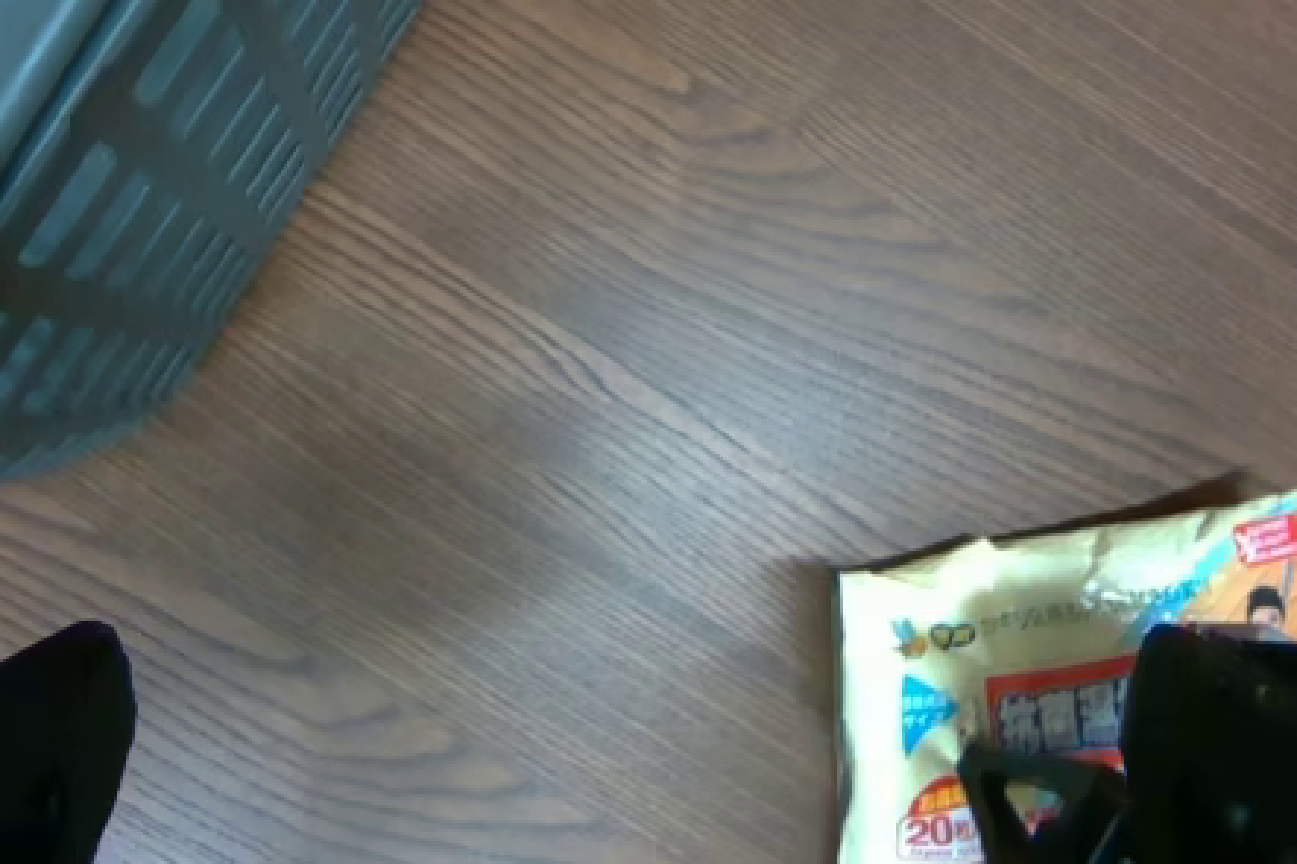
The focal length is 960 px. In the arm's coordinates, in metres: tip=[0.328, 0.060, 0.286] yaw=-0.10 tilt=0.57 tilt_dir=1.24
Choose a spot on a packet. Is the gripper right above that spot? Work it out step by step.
Packet: pixel (991, 631)
Where the gripper would land: (503, 499)
Error right in the picture ≈ 0.205 m
Error up in the picture ≈ -0.056 m
Picture right, in the arm's axes = (cos(yaw), sin(yaw)) = (cos(-0.10), sin(-0.10)) = (0.995, -0.100)
Picture up, in the arm's axes = (-sin(yaw), cos(yaw)) = (0.100, 0.995)
Move = error right × picture right + error up × picture up = 0.205 × (0.995, -0.100) + (-0.056) × (0.100, 0.995) = (0.198, -0.076) m
Goal = tip + move = (0.328, 0.060) + (0.198, -0.076) = (0.526, -0.016) m
Distance to move = √(0.198² + (-0.076)²) = 0.212 m
Lined up (within 0.02 m)? 0.212 ≥ 0.02, so no
